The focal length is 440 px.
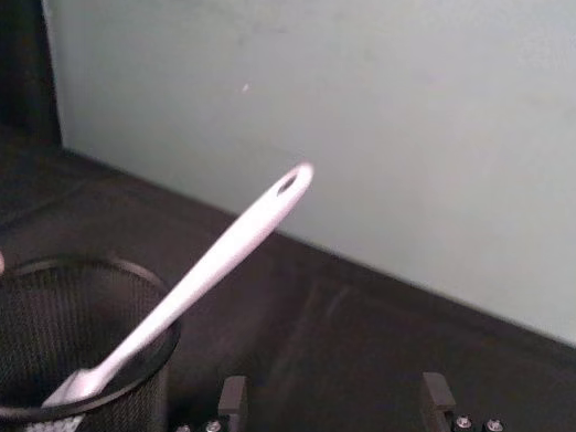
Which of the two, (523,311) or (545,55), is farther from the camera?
(523,311)

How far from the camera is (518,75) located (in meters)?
0.573

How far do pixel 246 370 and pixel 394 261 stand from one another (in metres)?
0.515

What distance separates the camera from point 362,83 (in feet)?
2.157

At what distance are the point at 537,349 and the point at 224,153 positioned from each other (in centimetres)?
60.4

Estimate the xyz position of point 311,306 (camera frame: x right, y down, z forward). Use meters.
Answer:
(0.020, 0.077, 0.365)

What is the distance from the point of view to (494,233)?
0.679 metres

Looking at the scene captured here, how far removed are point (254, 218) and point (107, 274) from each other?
0.086 m

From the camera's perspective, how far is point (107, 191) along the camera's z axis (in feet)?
1.472

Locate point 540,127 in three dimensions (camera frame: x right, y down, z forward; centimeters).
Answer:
(34.9, -12.2, 58.9)

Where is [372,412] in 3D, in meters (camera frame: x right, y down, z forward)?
(0.058, 0.135, 0.291)

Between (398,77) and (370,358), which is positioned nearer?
(370,358)

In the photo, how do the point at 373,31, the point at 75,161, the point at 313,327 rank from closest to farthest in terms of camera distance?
the point at 313,327
the point at 75,161
the point at 373,31

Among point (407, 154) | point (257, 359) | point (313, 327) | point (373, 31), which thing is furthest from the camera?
point (407, 154)

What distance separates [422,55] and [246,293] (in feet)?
1.440

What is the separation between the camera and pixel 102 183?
1.503ft

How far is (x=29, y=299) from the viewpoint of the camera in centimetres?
20.3

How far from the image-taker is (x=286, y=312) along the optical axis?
356 millimetres

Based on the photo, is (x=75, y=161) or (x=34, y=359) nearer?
(x=34, y=359)

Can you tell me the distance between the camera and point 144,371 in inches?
6.56

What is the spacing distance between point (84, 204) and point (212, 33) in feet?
1.358

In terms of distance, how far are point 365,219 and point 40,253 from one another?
0.517 m

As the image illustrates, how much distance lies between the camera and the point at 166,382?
0.198 metres
